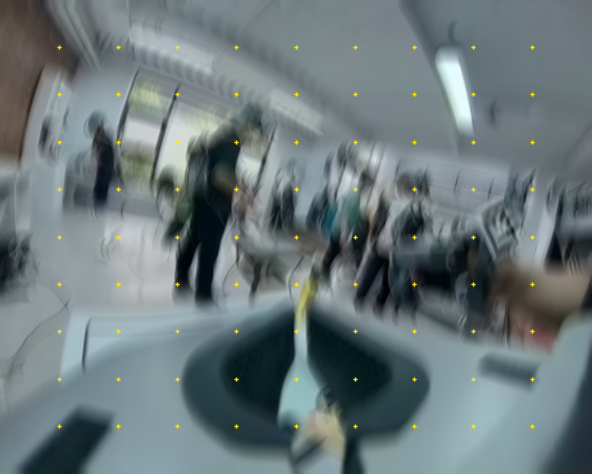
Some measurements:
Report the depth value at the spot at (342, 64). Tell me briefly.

Approximately 5.9 feet.

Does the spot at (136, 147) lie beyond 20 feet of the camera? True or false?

False

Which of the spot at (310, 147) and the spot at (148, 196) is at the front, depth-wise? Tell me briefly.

The spot at (148, 196), it seems.

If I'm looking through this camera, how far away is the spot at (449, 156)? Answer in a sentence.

The camera is 9.1 feet from the spot at (449, 156).

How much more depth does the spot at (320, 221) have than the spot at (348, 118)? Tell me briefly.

Looks like 7.2 feet.

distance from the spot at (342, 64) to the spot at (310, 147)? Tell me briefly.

Looks like 9.7 feet.

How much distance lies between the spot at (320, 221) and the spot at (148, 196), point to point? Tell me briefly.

Straight line: 13.6 feet.

